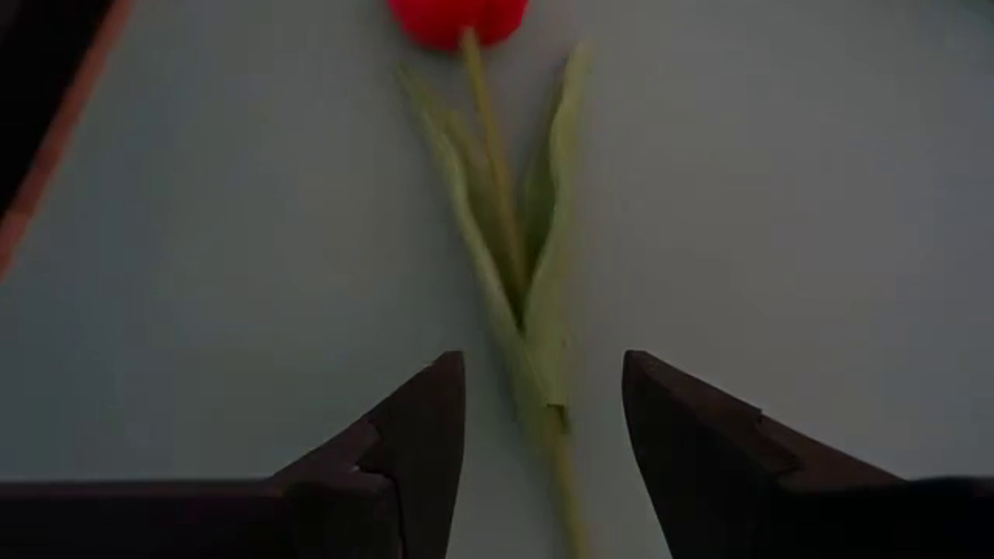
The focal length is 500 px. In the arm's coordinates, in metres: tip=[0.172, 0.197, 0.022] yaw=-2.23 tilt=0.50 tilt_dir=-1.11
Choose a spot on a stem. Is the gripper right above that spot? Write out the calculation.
Stem: pixel (516, 278)
Where the gripper would land: (502, 362)
Error right in the picture ≈ 0.005 m
Error up in the picture ≈ 0.025 m
Picture right, in the arm's axes = (cos(yaw), sin(yaw)) = (cos(-2.23), sin(-2.23)) = (-0.612, -0.790)
Picture up, in the arm's axes = (-sin(yaw), cos(yaw)) = (0.790, -0.612)
Move = error right × picture right + error up × picture up = 0.005 × (-0.612, -0.790) + 0.025 × (0.790, -0.612) = (0.017, -0.019) m
Goal = tip + move = (0.172, 0.197) + (0.017, -0.019) = (0.189, 0.178) m
Distance to move = √(0.017² + (-0.019)²) = 0.025 m
Lined up (within 0.02 m)? 0.025 ≥ 0.02, so no
